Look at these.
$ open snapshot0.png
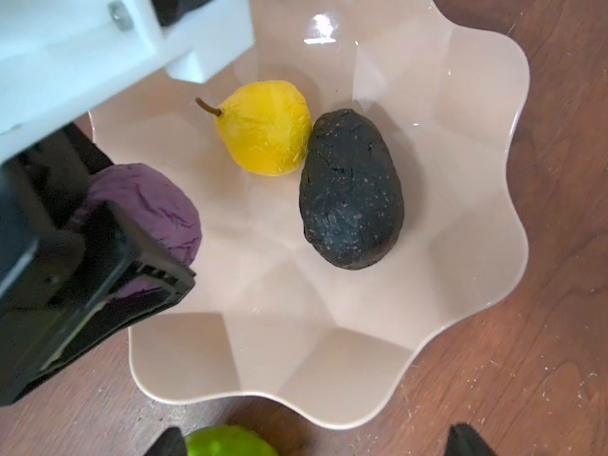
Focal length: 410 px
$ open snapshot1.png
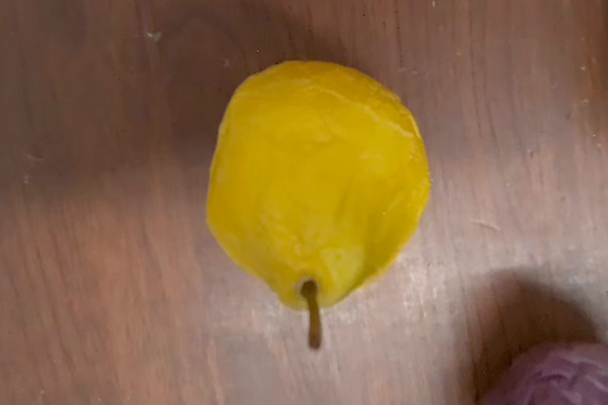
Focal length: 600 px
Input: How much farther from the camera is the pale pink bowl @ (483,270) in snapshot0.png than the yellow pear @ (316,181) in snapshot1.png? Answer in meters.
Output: 0.078 m
